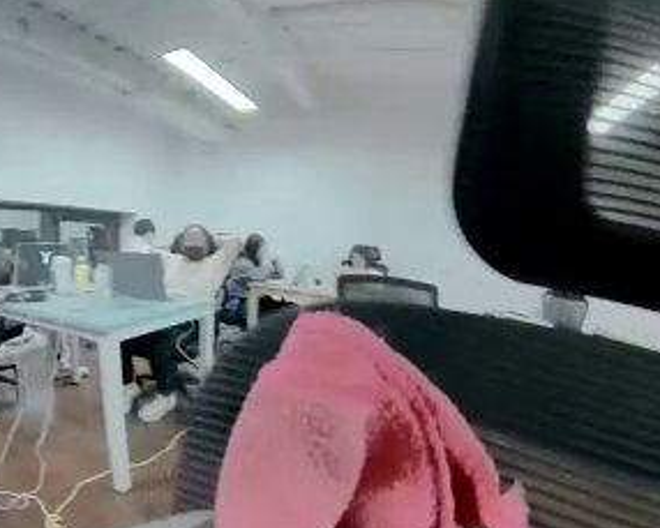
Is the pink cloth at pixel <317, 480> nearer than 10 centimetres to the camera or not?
yes
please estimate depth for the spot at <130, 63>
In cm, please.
approx. 284.8 centimetres
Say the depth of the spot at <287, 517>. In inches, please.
approx. 2.6 inches
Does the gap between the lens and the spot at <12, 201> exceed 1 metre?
yes
